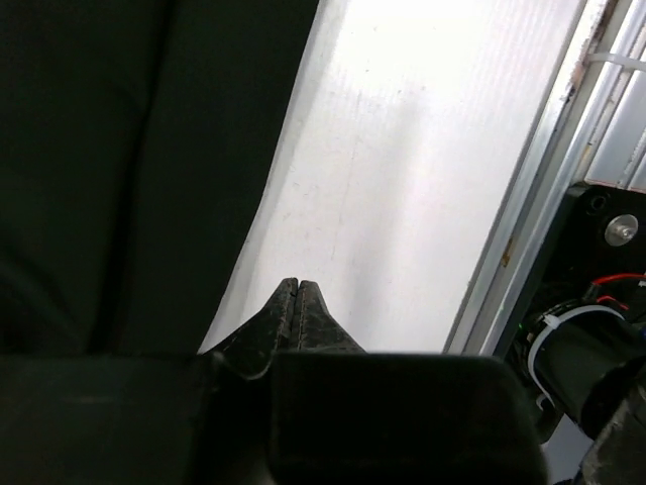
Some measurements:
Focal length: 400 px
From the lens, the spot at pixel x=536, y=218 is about 9 inches away.
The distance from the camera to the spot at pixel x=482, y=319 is 10 inches.
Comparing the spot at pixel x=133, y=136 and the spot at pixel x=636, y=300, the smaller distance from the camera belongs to the spot at pixel x=133, y=136.
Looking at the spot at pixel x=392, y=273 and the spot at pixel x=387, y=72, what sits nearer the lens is the spot at pixel x=387, y=72.
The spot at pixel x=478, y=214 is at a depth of 9 inches.
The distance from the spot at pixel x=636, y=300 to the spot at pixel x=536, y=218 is 4 inches.
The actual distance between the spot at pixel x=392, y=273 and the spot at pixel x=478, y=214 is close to 2 inches.
